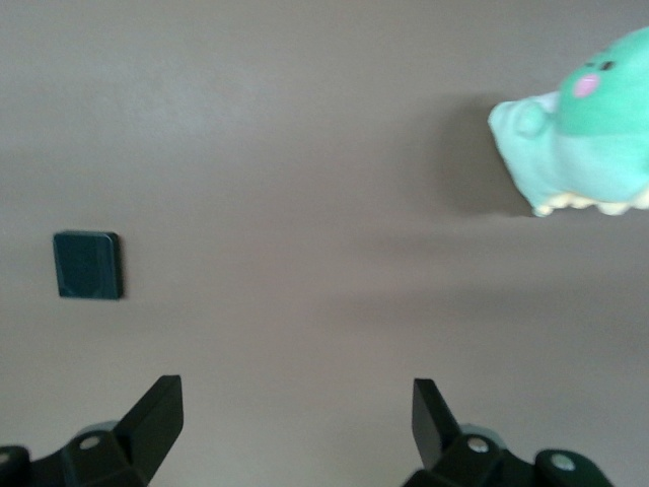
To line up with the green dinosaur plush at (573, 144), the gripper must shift right.
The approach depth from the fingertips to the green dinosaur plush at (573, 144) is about 160 millimetres.
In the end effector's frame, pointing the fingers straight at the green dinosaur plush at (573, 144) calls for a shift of 209 millimetres right and 122 millimetres up.
